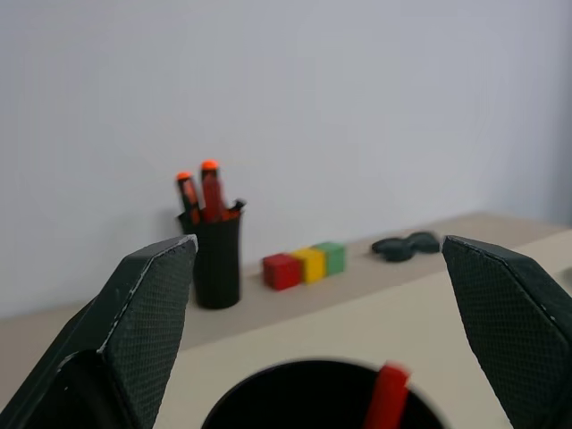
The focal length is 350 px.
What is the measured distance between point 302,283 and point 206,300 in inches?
5.86

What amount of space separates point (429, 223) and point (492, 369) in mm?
785

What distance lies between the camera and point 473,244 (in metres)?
0.091

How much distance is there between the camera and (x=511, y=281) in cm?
7.1

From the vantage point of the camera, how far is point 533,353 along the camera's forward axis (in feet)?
0.211

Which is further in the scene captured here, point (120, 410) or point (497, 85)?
point (497, 85)

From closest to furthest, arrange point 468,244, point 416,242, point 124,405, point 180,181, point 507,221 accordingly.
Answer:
point 124,405 → point 468,244 → point 180,181 → point 416,242 → point 507,221

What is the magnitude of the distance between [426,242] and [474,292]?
0.590 m

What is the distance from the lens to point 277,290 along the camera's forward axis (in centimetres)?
51.2

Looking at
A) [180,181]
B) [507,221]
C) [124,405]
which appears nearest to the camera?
[124,405]

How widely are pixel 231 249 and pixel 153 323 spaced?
396 mm

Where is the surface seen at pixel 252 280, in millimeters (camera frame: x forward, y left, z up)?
(553, 52, -101)

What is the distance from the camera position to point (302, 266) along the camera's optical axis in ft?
1.752

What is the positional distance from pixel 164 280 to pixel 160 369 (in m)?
0.019

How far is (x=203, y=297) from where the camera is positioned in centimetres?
46.2

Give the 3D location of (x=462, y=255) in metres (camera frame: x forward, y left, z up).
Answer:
(0.092, -0.046, -0.010)

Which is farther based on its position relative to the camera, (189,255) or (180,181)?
(180,181)

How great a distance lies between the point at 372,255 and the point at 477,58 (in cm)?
53.0

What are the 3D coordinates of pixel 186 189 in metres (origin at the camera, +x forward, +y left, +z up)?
(0.453, 0.128, 0.035)

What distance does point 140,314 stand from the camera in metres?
0.067

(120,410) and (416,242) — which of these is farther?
(416,242)

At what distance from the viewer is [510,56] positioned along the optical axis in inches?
32.55

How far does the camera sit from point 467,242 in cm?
9.2
